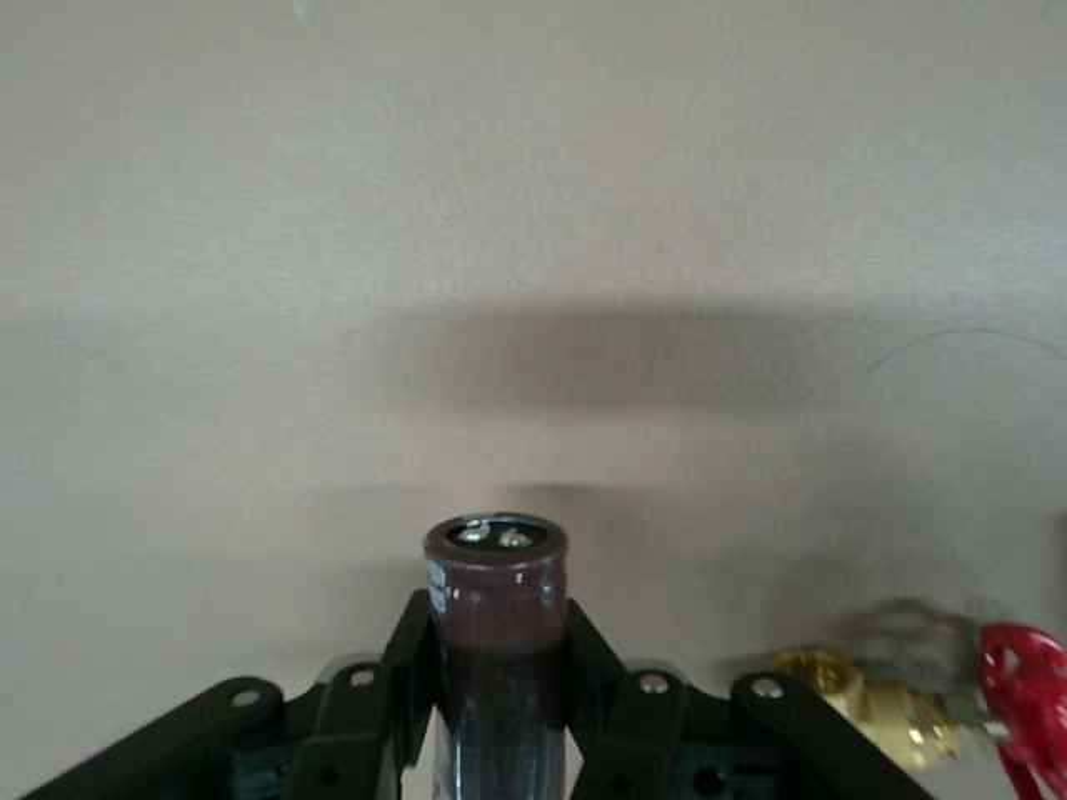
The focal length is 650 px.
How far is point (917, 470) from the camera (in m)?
0.18
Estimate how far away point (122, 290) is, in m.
0.18
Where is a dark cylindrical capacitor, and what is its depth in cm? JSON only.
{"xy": [497, 579], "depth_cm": 12.1}
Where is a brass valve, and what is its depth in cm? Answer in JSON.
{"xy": [912, 725], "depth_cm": 16.7}
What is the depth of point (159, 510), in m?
0.19
